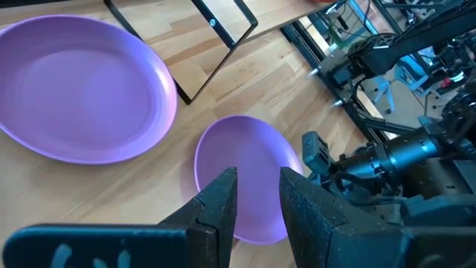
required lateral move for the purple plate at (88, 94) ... left
